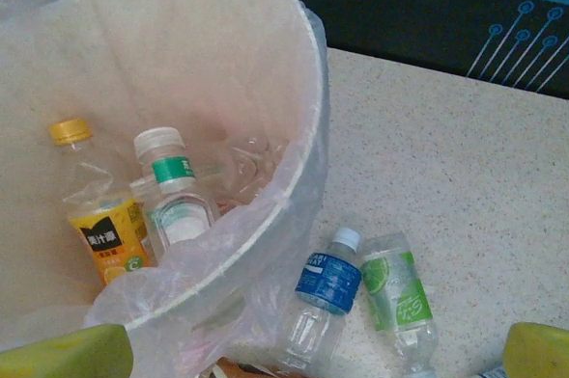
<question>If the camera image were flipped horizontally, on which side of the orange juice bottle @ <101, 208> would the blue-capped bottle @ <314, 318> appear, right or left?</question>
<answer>left</answer>
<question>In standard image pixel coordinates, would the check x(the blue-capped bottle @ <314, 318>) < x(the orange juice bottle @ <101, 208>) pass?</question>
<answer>no</answer>
